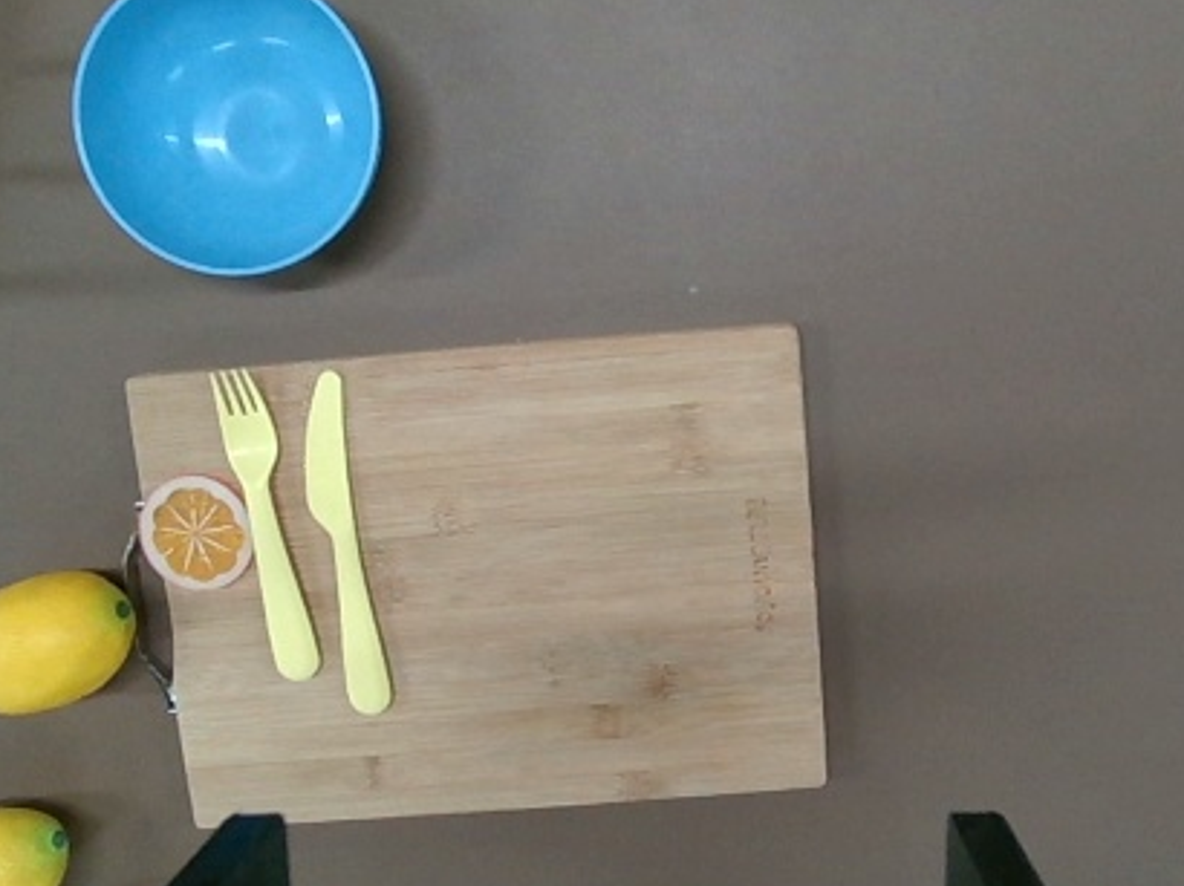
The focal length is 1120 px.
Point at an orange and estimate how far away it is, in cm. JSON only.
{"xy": [197, 532], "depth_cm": 54.9}
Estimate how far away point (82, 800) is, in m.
0.587
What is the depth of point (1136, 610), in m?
0.569
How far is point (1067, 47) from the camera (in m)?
0.531
